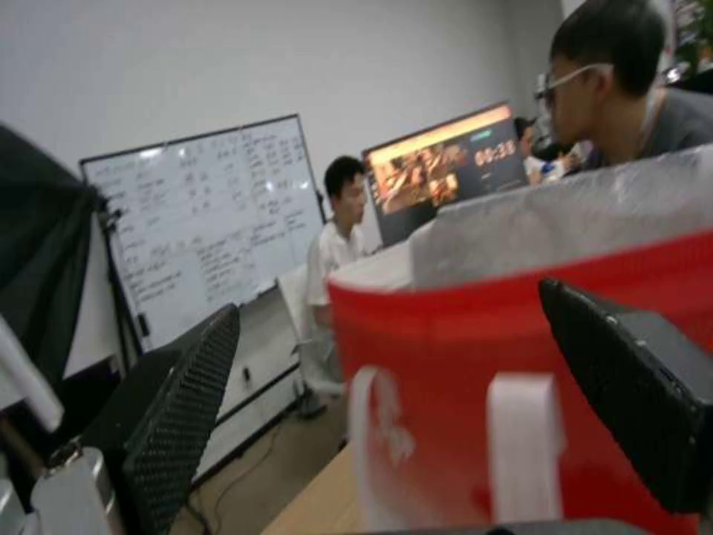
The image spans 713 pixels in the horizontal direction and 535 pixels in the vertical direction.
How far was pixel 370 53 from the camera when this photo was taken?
344.6 cm

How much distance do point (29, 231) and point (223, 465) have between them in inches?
78.04

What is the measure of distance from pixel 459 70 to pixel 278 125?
2.733 meters

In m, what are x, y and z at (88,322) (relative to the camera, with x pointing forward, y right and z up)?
(2.032, -1.524, -0.222)

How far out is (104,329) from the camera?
6.811ft

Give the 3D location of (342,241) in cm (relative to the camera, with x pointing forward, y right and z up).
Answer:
(183.0, -7.1, 10.9)

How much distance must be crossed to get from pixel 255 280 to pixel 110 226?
1356mm

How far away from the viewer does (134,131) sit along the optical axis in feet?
6.974

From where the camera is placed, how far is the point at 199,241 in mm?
2267

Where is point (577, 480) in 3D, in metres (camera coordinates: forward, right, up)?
(0.156, 0.096, -0.068)

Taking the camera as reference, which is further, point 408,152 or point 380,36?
point 380,36

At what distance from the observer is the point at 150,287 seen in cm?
207.3

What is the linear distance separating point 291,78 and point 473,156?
1948 millimetres

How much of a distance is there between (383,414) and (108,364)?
2.369 m

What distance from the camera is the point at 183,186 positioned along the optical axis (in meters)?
2.223

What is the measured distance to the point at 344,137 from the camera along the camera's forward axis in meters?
3.166

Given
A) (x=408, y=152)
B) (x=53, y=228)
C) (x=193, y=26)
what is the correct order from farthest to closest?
1. (x=193, y=26)
2. (x=408, y=152)
3. (x=53, y=228)

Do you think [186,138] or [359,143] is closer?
[186,138]

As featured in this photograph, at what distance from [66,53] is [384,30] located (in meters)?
2.648

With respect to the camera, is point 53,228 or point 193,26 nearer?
point 53,228

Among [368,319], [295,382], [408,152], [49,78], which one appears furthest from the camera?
[295,382]

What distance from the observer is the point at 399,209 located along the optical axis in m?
1.326

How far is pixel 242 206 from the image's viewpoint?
2462mm
